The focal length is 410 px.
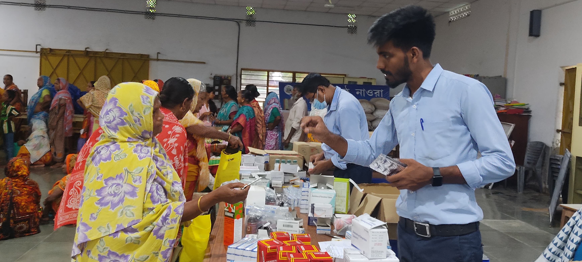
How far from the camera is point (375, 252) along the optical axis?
147 centimetres

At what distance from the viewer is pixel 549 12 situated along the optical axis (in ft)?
23.6

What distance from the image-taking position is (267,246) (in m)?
1.43

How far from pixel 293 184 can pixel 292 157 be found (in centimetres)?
69

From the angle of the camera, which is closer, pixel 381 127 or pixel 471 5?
pixel 381 127

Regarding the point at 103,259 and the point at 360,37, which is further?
the point at 360,37

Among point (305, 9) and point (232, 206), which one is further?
point (305, 9)

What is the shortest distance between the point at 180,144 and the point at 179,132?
7cm

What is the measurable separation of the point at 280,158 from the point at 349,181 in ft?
4.15

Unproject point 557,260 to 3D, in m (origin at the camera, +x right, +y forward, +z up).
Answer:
(0.97, 1.45, -0.47)

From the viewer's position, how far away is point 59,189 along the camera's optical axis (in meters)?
4.48

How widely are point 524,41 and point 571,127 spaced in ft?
8.21

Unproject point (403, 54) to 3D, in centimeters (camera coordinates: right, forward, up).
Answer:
(44, 158, 30)

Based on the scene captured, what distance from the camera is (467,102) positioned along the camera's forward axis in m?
1.47

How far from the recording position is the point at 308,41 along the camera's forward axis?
39.0ft

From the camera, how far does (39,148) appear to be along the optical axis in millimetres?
8078

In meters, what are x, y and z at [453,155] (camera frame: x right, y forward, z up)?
(0.61, 1.51, -0.09)

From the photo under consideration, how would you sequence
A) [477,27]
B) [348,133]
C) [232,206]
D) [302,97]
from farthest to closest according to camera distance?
[477,27] → [302,97] → [348,133] → [232,206]

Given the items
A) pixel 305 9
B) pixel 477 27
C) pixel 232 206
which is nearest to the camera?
pixel 232 206

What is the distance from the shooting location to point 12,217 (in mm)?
4232

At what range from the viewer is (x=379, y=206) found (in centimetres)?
237

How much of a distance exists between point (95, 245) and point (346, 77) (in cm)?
1018

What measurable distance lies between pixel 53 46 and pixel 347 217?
11.4 m
